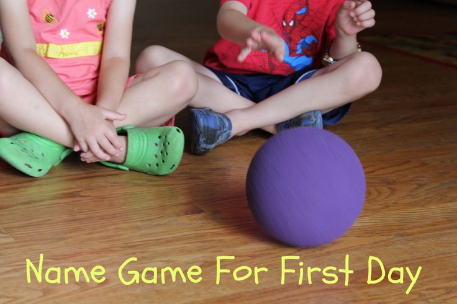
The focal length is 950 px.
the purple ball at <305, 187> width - 0.2 m.
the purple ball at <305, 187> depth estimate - 1.5 m.
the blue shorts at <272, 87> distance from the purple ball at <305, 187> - 0.7 m.
